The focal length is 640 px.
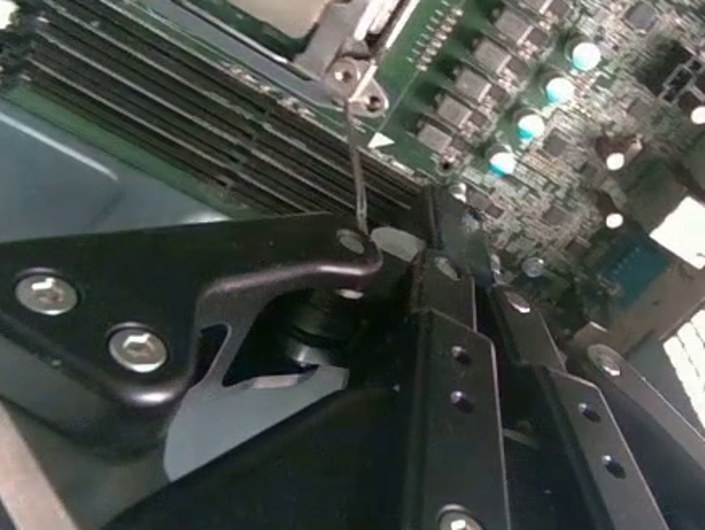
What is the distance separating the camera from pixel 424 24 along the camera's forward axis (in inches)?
7.53

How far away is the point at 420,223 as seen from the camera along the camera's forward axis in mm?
145

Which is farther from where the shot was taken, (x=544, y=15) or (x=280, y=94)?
(x=280, y=94)

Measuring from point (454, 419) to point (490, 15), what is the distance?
0.484 ft

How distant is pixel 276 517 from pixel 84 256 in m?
0.040

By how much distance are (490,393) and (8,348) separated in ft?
0.189

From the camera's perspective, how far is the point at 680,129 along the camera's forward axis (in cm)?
20.1

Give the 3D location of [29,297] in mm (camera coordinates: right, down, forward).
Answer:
(-35, 3, 72)

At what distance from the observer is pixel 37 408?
70 millimetres

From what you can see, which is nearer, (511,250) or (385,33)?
(385,33)

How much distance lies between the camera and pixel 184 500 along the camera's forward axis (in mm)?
63

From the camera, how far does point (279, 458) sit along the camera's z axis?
7.2 centimetres

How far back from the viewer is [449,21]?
190 mm

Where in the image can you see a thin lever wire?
[356, 163]

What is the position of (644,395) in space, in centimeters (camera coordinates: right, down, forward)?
(5.1, 2.3, 10.8)

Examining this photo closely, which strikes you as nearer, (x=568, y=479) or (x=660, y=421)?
(x=568, y=479)

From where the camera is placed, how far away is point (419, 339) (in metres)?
0.092
